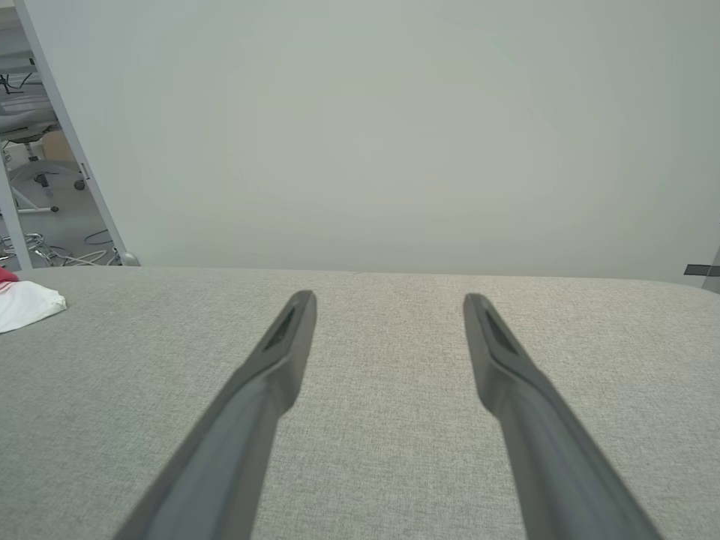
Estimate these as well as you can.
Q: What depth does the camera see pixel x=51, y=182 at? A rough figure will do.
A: 2.48 metres
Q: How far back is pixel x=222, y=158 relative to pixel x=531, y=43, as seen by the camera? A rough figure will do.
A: 0.21 metres
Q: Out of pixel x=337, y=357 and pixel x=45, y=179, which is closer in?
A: Pixel x=337, y=357
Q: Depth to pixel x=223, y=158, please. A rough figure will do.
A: 0.69 metres
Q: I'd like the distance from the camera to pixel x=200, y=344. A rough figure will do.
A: 0.36 metres
